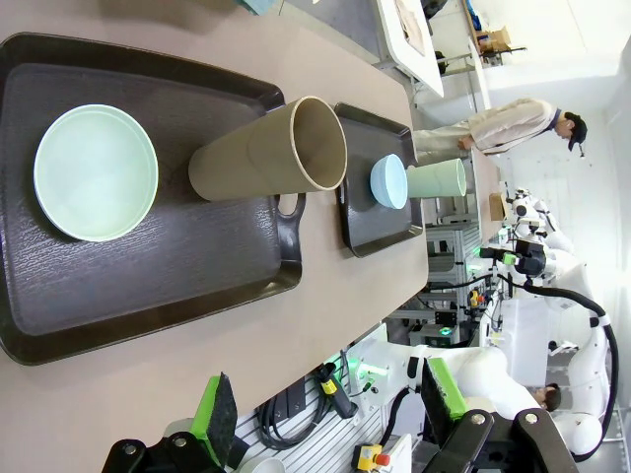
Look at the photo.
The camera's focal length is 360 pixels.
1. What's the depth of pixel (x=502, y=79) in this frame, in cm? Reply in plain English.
The estimated depth of pixel (x=502, y=79) from the camera is 375.4 centimeters.
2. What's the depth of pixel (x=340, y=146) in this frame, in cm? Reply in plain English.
The estimated depth of pixel (x=340, y=146) from the camera is 34.9 centimeters.
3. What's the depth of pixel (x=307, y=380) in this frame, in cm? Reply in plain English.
The estimated depth of pixel (x=307, y=380) from the camera is 79.2 centimeters.
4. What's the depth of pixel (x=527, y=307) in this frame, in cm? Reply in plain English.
The estimated depth of pixel (x=527, y=307) from the camera is 238.6 centimeters.
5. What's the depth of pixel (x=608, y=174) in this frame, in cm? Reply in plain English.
The estimated depth of pixel (x=608, y=174) from the camera is 397.8 centimeters.
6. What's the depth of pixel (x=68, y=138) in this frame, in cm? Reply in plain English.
The estimated depth of pixel (x=68, y=138) from the camera is 25.1 centimeters.
